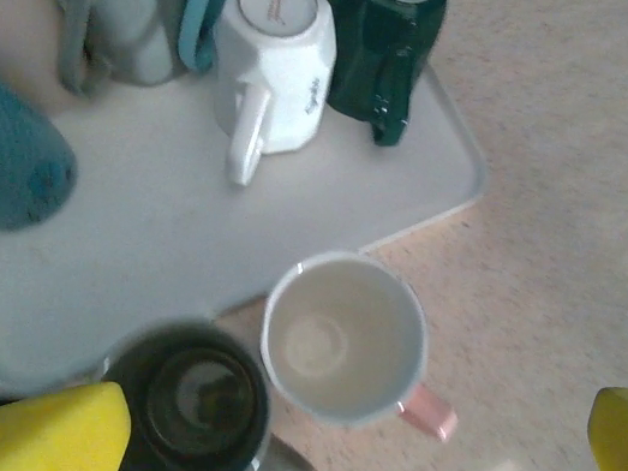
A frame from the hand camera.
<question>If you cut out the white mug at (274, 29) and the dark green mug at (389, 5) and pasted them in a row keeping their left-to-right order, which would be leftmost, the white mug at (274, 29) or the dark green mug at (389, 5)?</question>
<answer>the white mug</answer>
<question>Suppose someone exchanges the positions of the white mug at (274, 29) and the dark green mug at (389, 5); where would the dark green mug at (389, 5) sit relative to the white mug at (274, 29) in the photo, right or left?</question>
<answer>left</answer>
